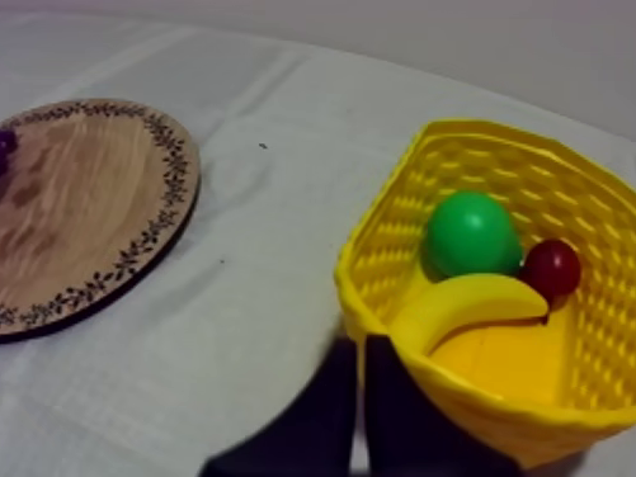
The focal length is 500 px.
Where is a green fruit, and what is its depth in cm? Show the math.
Location: (471, 237)
Edge pixels: (426, 234), (515, 232)
Size in pixels = sqrt((515 - 426)^2 + (234 - 232)^2) = 89 px
Actual size: about 6.5 cm
Depth = focal length * actual size / size in pixels = 500 * 6.5 / 89 = 36.5 cm
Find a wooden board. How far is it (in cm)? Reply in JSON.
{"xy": [71, 226], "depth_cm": 34.2}
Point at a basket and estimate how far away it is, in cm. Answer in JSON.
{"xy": [507, 407], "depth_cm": 19.1}
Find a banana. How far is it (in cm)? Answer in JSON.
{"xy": [475, 298], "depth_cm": 31.6}
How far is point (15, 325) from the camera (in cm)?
26.4
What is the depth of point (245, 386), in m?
0.28
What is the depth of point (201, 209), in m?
0.38
